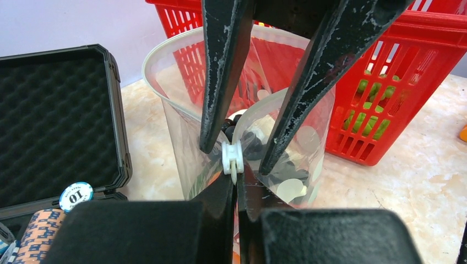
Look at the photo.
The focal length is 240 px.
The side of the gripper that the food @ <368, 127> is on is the right.
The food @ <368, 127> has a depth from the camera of 334 millimeters.
